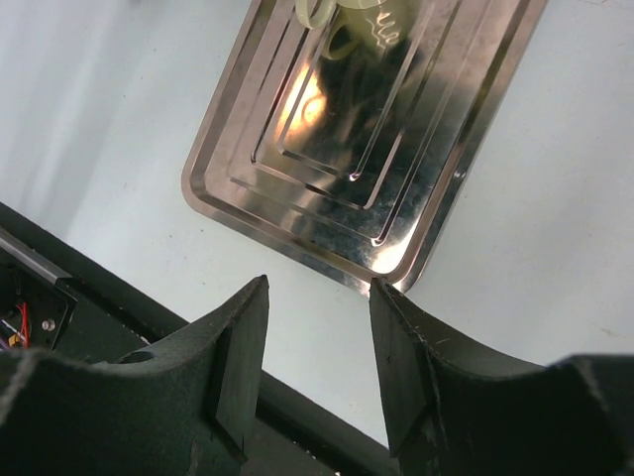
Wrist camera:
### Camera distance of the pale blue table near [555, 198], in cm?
around 29.1 cm

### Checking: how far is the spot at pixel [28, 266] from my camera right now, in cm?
around 46.6 cm

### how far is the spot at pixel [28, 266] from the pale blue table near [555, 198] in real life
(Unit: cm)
around 56.5 cm

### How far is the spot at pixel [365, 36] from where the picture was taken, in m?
around 0.351 m

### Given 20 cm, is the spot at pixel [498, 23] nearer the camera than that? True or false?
false

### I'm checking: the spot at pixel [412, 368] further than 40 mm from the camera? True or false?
true

